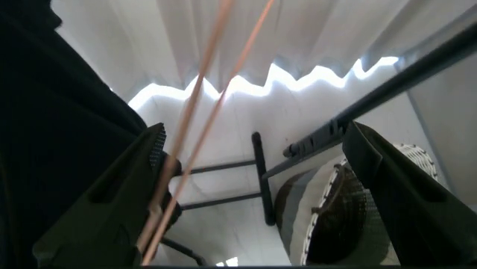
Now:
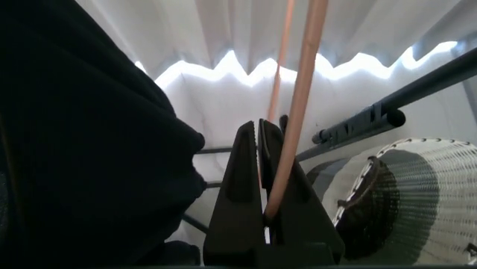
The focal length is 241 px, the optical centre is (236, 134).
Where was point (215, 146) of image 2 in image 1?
[192, 164]
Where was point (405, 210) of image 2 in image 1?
[372, 211]
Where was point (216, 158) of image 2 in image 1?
[193, 179]
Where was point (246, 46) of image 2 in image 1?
[215, 65]
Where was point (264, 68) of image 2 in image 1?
[233, 85]
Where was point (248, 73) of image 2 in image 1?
[219, 92]
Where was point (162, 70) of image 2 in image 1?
[134, 94]
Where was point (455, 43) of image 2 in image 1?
[396, 59]
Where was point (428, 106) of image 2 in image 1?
[382, 112]
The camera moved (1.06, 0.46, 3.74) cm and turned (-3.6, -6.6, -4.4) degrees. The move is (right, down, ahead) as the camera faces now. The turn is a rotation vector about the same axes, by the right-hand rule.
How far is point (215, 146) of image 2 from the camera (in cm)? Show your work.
In image 1: (192, 164)
Lens distortion: small
With the camera's turn undone = (192, 164) rotated by (3.6, 6.6, 4.4) degrees = (219, 146)
Parallax in x = 219 - 215 = 4 px, too small to triangulate
Depth by eye: about 105.4 cm
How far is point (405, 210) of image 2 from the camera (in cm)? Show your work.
In image 1: (372, 211)
Lens distortion: small
With the camera's turn undone = (372, 211) rotated by (3.6, 6.6, 4.4) degrees = (402, 211)
Parallax in x = 402 - 405 = -3 px, too small to triangulate
Depth by eye: about 85.9 cm
